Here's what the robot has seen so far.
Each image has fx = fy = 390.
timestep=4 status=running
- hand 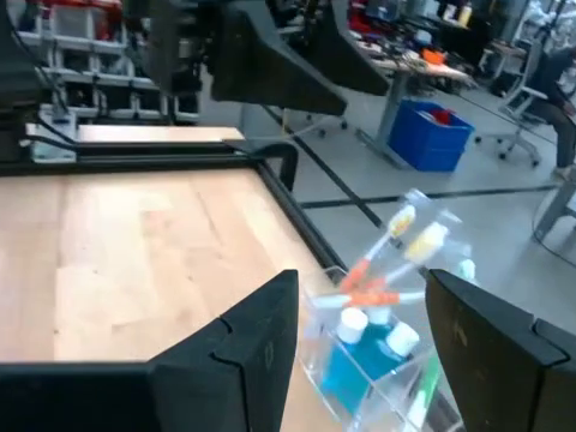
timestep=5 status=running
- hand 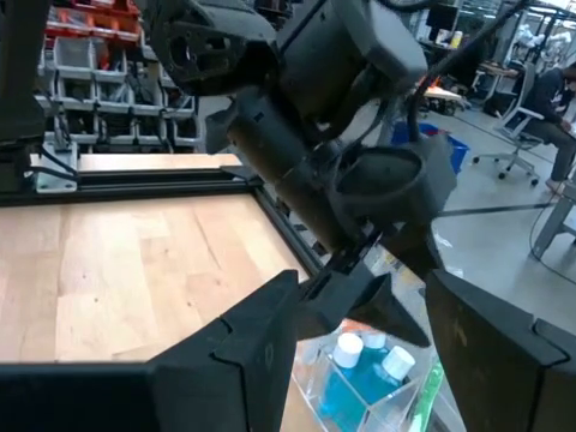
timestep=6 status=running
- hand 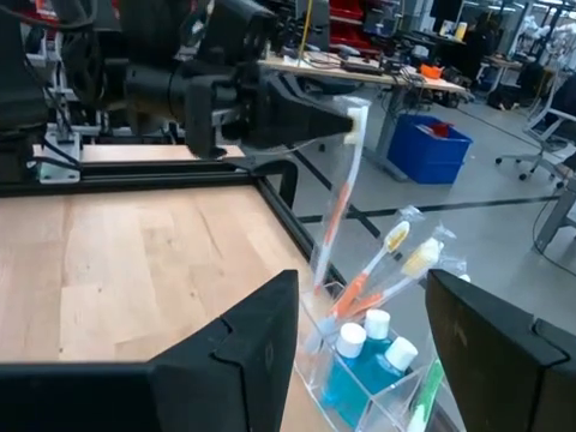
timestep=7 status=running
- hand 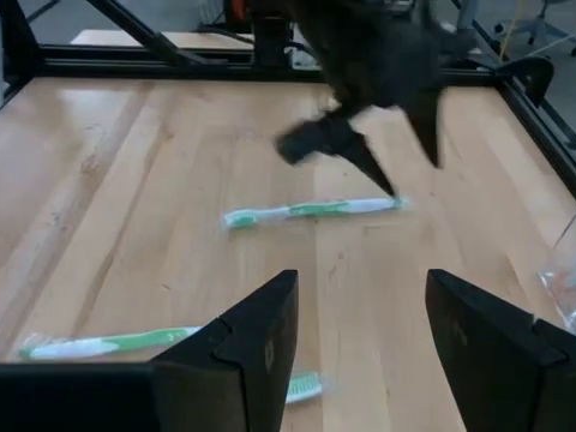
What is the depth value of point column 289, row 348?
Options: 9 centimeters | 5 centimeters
9 centimeters
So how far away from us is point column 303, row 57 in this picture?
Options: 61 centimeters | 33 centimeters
61 centimeters
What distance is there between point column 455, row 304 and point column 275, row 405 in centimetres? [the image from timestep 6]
4 centimeters.
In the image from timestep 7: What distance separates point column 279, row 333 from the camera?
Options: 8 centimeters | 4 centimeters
8 centimeters
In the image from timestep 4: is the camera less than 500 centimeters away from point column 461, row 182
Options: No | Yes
Yes
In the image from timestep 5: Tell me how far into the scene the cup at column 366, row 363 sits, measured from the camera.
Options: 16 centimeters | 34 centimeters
34 centimeters
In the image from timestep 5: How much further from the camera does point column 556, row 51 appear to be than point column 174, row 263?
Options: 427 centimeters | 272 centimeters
427 centimeters
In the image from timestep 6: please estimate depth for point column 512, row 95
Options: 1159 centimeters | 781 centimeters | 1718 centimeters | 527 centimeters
527 centimeters
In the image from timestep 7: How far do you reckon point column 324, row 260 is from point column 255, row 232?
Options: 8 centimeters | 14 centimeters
8 centimeters
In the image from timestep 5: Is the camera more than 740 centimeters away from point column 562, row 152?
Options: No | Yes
No
